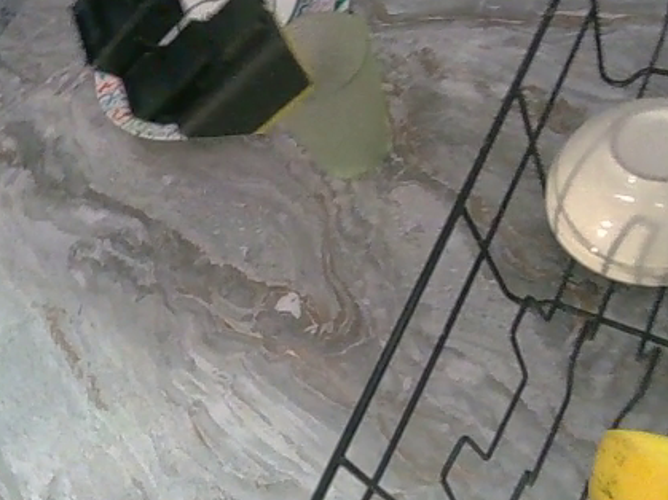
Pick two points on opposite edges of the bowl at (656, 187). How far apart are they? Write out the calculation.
True span ≈ 10.4 cm
Opposite edges: (656, 99), (656, 285)
Span in pixels = 285 - 99 = 186 px
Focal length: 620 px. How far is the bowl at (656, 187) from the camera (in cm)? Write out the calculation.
Distance = focal length × true span / span in pixels = 620 × 10.4 / 186 = 34.7 cm
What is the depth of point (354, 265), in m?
0.460
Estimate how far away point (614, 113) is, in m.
0.353
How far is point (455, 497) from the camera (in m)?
0.367
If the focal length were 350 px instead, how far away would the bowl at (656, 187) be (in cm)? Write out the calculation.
Distance = focal length × true span / span in pixels = 350 × 10.4 / 186 = 19.6 cm
